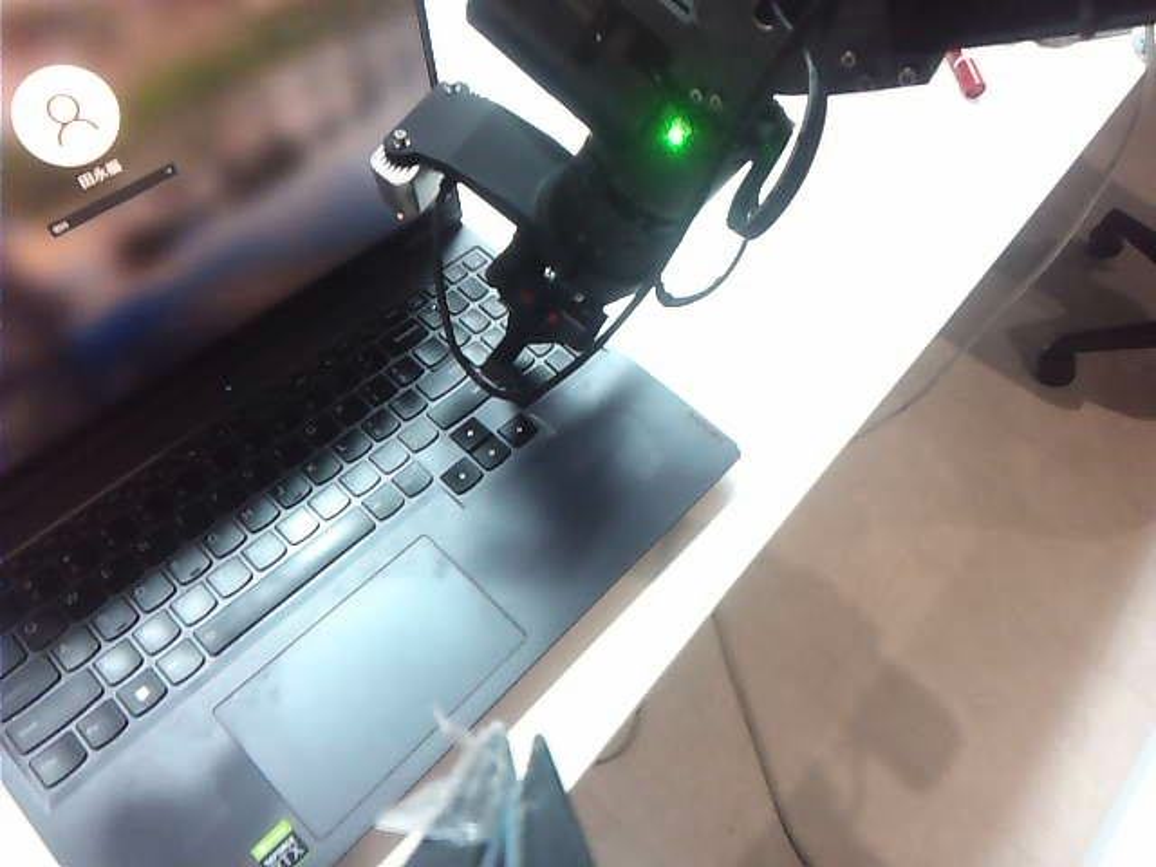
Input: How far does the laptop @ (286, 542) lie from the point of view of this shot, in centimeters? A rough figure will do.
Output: 41 cm
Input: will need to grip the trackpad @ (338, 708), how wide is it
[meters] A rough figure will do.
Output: 0.07 m
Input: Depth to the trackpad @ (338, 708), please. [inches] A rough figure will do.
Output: 15 in
